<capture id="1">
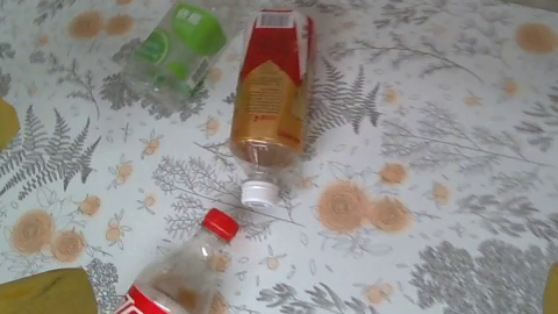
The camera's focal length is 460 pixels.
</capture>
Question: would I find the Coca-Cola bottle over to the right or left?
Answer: left

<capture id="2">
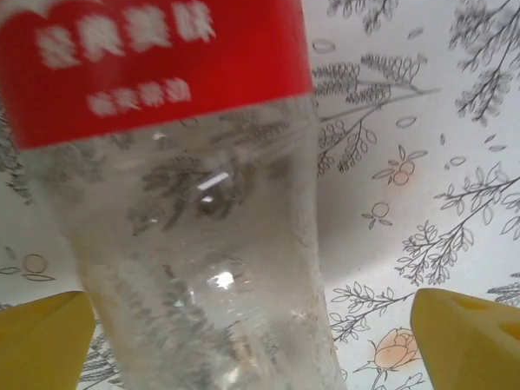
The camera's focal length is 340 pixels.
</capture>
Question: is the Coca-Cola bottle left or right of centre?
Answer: left

